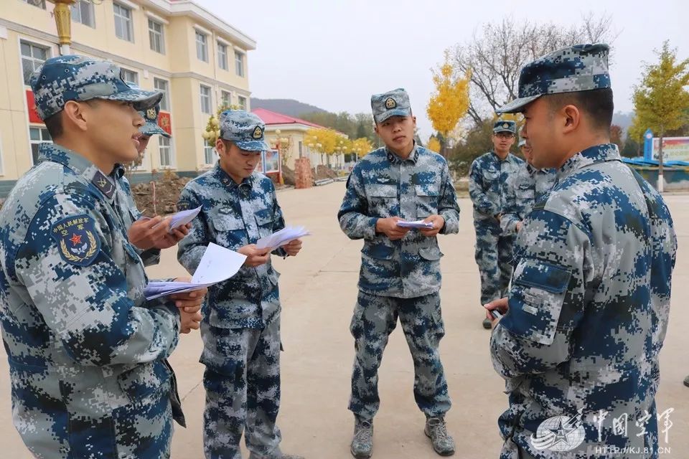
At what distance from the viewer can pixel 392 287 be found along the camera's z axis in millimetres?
2760

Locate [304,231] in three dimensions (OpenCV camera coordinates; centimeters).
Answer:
(-20, 1, 242)

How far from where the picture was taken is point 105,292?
1294 millimetres

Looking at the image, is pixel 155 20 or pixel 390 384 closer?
pixel 390 384

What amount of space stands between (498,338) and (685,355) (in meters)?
3.27

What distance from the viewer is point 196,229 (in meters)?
2.45

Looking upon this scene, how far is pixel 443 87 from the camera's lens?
23.7 m

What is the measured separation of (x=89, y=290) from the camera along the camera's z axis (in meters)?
1.27

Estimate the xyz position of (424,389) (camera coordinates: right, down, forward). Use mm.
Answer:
(461, 924, 2818)

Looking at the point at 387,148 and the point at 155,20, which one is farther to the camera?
the point at 155,20

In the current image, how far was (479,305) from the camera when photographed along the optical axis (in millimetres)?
5297

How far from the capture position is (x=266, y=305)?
8.18 feet

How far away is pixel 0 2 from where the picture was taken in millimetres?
13828

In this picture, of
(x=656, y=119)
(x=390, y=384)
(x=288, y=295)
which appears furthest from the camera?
(x=656, y=119)

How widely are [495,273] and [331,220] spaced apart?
26.5ft

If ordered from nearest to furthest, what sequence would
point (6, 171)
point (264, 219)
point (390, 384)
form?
point (264, 219)
point (390, 384)
point (6, 171)

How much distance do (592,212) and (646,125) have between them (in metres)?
20.9

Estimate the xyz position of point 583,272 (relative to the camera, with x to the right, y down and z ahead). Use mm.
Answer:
(641, 116, 1311)

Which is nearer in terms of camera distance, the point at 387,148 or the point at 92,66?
the point at 92,66

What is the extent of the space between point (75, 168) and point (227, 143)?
1111mm

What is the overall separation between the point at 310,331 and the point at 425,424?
71.1 inches

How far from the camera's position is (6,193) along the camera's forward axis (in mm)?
14141

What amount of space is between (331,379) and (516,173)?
8.54ft
